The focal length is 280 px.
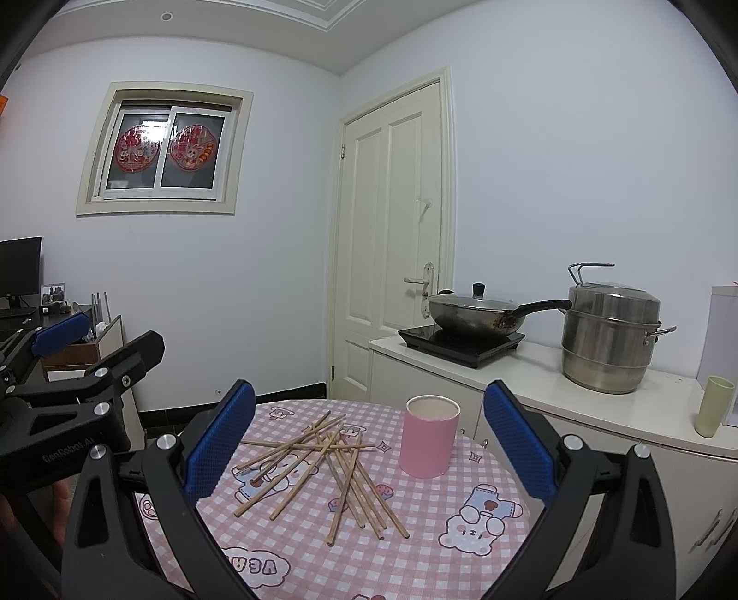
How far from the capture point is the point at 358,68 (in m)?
1.617

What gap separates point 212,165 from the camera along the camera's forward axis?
1.433 m

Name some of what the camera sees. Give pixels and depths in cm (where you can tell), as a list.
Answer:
- wok (475,316): 71.5 cm
- steamer pot (609,342): 44.6 cm
- green cup (714,406)

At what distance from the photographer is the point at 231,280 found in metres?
1.549

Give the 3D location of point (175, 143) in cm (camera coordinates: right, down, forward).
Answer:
(-118.2, -96.7, 125.1)

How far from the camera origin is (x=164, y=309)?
1.315 m

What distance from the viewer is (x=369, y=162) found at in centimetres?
157.2

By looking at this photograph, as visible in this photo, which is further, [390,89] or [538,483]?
[390,89]

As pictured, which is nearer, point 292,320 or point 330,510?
point 330,510

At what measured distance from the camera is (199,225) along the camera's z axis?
1388mm

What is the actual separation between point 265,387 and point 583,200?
1977 mm

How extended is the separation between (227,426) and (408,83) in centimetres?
175.2

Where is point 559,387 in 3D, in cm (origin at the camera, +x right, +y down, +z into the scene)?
(43.3, 19.4, 52.0)

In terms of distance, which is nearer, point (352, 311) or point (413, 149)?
point (413, 149)

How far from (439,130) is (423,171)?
9.01 inches

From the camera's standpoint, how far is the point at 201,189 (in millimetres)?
1421

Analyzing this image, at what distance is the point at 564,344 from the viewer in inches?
23.06

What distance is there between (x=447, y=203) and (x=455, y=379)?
83.0cm
